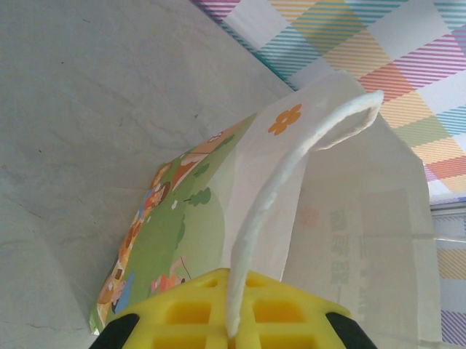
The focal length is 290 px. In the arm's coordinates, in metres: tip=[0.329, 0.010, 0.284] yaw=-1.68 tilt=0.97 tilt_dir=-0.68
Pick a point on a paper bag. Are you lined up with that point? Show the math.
Paper bag: at (346, 235)
Going straight down, the gripper lands at: (73, 273)
Offset right in the picture: about 0.179 m
Offset up in the picture: about 0.031 m
Picture right, in the arm's axes = (cos(yaw), sin(yaw)) = (cos(-1.68), sin(-1.68)) = (-0.109, -0.994)
Picture up, in the arm's axes = (-sin(yaw), cos(yaw)) = (0.994, -0.109)
Move = offset right * picture right + offset up * picture up = 0.179 * (-0.109, -0.994) + 0.031 * (0.994, -0.109) = (0.011, -0.181) m
Target = tip + move = (0.329, 0.010) + (0.011, -0.181) = (0.340, -0.171) m
Distance to move = sqrt(0.011^2 + (-0.181)^2) = 0.181 m
Lined up (within 0.02 m)? 0.181 >= 0.02, so no
